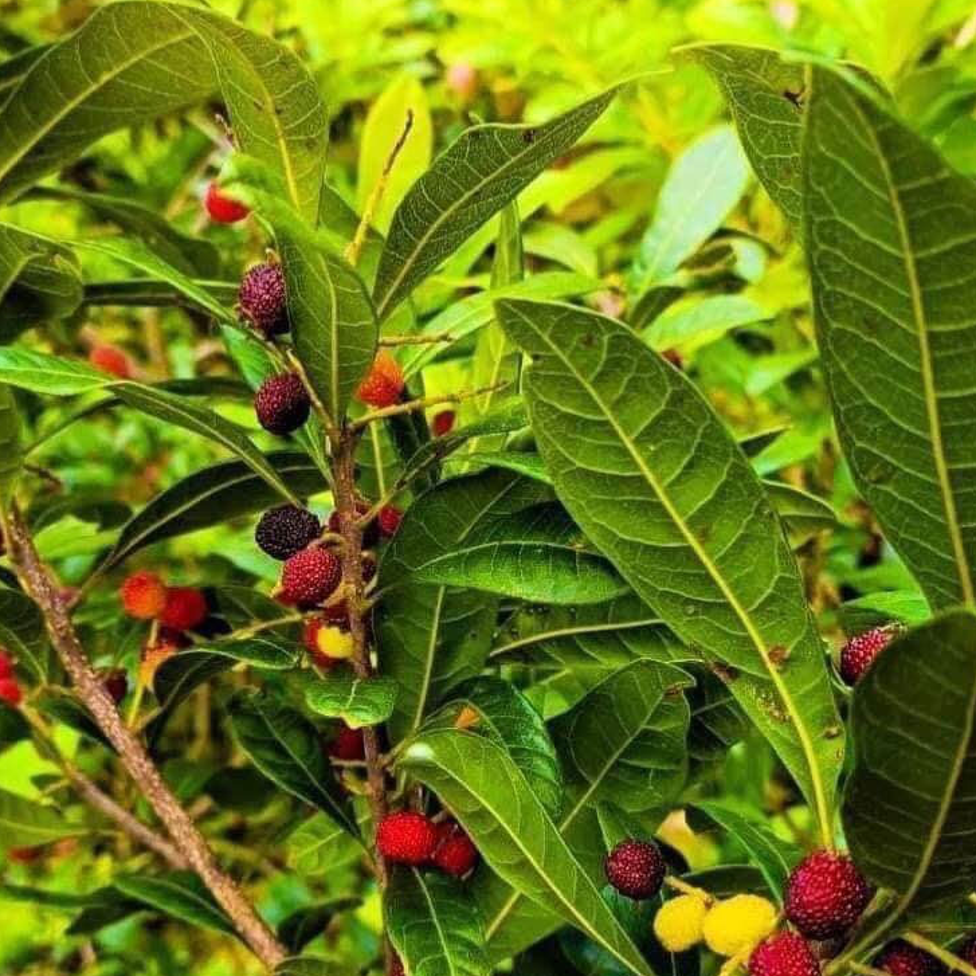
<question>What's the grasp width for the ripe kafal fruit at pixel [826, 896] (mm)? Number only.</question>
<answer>13</answer>
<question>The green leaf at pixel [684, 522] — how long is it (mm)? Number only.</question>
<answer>92</answer>
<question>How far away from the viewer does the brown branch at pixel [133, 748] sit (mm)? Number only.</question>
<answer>424</answer>
